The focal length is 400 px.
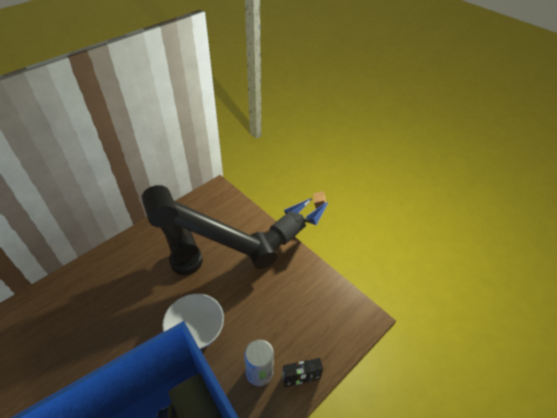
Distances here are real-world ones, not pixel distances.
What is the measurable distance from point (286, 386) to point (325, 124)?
2133 mm

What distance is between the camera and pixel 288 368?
36.18 inches

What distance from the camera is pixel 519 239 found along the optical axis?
2172 mm

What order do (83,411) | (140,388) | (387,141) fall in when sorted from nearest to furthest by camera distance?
(83,411), (140,388), (387,141)

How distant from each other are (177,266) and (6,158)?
0.489 meters

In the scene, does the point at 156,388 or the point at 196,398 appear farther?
the point at 156,388

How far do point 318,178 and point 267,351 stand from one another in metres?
1.653

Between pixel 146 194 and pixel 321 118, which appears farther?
pixel 321 118

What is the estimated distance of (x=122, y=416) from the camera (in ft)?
2.978

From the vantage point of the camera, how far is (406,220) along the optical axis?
2.240m

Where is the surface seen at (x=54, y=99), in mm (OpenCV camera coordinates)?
(-497, -242, 888)

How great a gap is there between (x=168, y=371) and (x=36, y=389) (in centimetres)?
32.1

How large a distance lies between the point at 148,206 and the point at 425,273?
1.524 m

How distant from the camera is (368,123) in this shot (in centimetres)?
283.4

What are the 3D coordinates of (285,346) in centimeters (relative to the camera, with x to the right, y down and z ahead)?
(1.7, 35.2, 102.8)

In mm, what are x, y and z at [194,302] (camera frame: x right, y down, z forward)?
(-227, 252, 1080)

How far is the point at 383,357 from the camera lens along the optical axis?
5.655ft

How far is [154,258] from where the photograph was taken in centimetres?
119.8

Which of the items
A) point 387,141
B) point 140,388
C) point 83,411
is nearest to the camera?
point 83,411

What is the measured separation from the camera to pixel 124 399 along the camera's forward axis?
888 mm

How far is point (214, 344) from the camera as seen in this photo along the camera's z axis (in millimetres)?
1027

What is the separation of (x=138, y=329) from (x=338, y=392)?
0.940 m

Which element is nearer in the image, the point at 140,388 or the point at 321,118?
the point at 140,388
